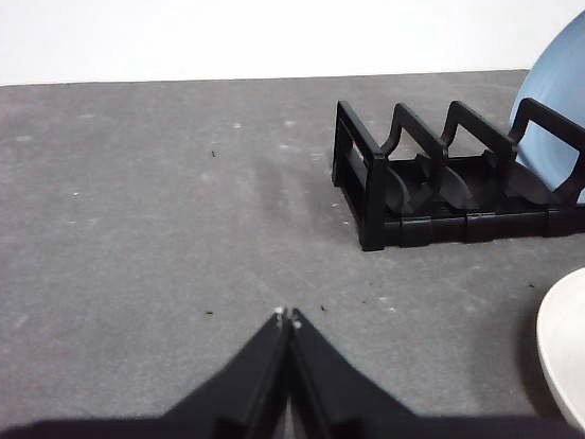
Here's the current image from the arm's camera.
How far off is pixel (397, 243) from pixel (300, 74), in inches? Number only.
19.1
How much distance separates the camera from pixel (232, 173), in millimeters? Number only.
476
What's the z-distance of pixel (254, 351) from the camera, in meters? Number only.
0.102
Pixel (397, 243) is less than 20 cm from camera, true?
no
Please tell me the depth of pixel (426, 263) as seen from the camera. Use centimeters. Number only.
35.5
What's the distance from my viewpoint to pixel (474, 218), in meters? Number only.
0.374
